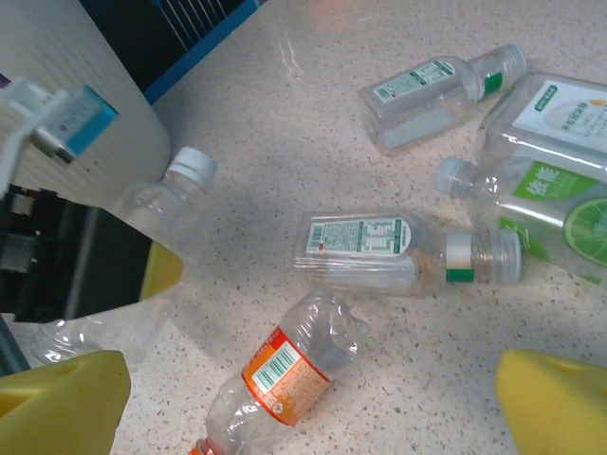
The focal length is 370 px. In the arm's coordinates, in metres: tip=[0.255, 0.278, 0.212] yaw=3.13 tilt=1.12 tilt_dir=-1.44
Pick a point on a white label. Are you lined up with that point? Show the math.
White label: pixel (437, 70)
Spot straight below the gripper: (395, 453)
Error right in the picture ≈ 0.090 m
Error up in the picture ≈ 0.303 m
Picture right, in the arm's axes = (cos(yaw), sin(yaw)) = (cos(3.13), sin(3.13)) = (-1.000, 0.012)
Picture up, in the arm's axes = (-sin(yaw), cos(yaw)) = (-0.012, -1.000)
Move = error right × picture right + error up × picture up = 0.090 × (-1.000, 0.012) + 0.303 × (-0.012, -1.000) = (-0.094, -0.302) m
Target = tip + move = (0.255, 0.278) + (-0.094, -0.302) = (0.161, -0.024) m
Distance to move = √((-0.094)² + (-0.302)²) = 0.316 m
Lined up (within 0.02 m)? 0.316 ≥ 0.02, so no
